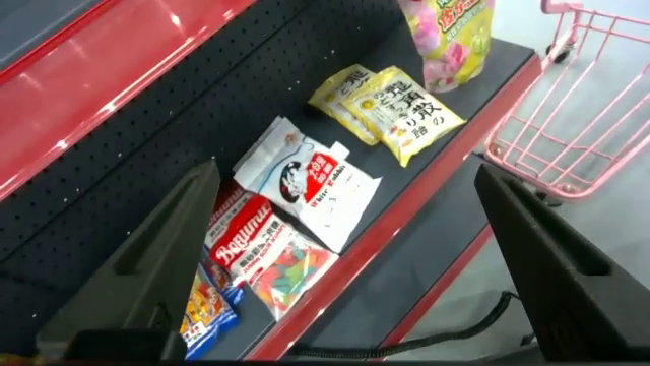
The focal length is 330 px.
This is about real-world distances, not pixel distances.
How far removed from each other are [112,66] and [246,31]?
0.43m

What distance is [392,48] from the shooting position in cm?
68.8

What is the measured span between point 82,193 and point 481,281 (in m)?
0.92

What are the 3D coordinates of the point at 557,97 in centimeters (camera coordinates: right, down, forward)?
(76.1, -30.9, 108.9)

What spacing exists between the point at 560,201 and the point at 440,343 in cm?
49.2

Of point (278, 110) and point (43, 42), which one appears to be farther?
point (278, 110)

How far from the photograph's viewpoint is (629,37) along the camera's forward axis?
108.0 centimetres

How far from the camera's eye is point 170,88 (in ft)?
1.69

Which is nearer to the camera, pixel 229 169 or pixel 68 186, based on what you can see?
pixel 68 186

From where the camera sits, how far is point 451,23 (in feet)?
1.71

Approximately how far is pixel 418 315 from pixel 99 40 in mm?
842

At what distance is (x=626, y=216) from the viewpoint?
89.2 centimetres

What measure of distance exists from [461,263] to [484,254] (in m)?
0.12

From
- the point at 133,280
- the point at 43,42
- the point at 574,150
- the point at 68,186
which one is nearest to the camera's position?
the point at 133,280

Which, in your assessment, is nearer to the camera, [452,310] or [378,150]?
[378,150]

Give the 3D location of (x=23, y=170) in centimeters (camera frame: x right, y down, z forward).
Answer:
(-14.6, -1.0, 16.2)

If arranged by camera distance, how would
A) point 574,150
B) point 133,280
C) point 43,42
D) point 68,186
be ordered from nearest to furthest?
1. point 133,280
2. point 43,42
3. point 68,186
4. point 574,150

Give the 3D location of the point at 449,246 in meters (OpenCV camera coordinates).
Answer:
(0.320, 0.142, 0.861)

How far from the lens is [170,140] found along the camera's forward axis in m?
0.55

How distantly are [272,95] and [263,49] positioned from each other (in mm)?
84

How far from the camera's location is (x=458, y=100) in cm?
58.6

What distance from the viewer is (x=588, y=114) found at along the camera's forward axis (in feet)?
3.40

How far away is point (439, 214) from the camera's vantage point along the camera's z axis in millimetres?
906
